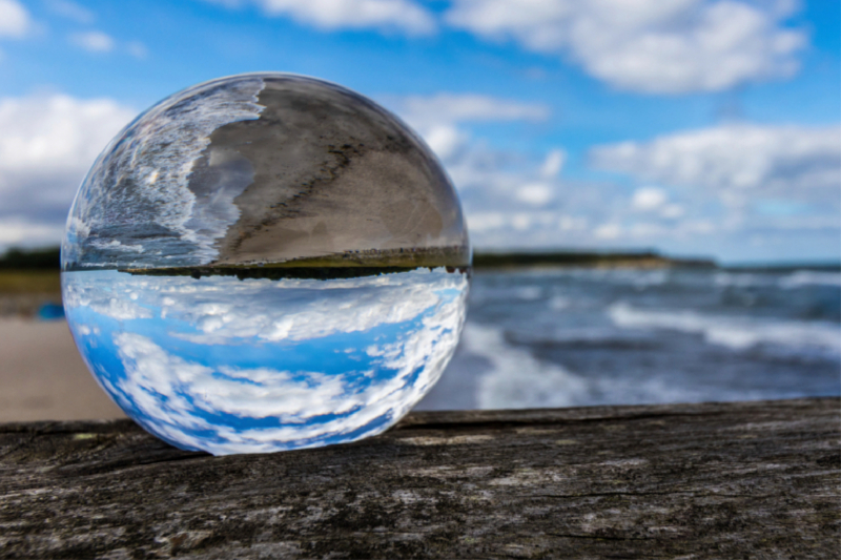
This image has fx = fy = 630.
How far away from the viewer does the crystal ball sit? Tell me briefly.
Around 11.6 cm.
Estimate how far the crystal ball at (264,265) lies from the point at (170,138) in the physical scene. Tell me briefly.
Roughly 3.5 cm.
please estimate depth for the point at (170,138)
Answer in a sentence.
I'd say 12.6 cm.
